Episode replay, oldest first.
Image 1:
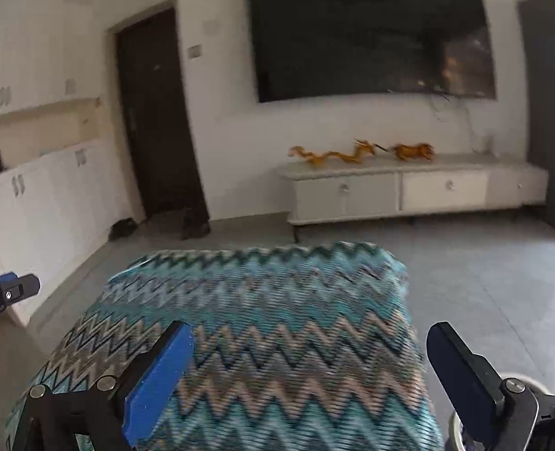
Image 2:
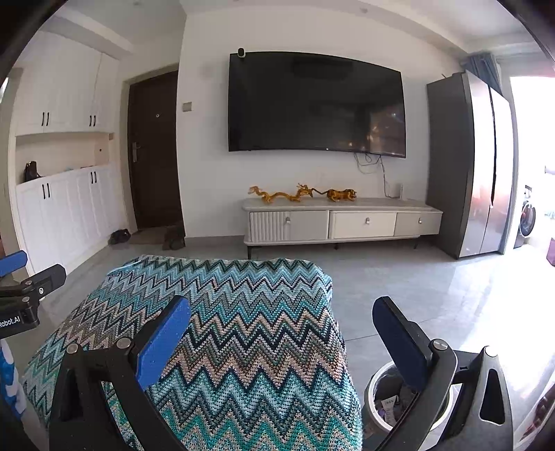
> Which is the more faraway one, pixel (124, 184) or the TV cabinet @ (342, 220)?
pixel (124, 184)
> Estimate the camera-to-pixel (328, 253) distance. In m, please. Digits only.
1.68
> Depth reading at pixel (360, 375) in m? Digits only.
0.66
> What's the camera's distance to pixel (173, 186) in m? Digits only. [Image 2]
2.26
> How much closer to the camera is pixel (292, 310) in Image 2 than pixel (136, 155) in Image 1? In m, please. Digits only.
2.13
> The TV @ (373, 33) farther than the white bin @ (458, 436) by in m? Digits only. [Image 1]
1.03
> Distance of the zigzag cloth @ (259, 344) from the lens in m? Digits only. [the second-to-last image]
0.36
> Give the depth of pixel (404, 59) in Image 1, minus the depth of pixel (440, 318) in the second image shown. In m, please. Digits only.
0.48
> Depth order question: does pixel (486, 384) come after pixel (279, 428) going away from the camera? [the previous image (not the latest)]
no
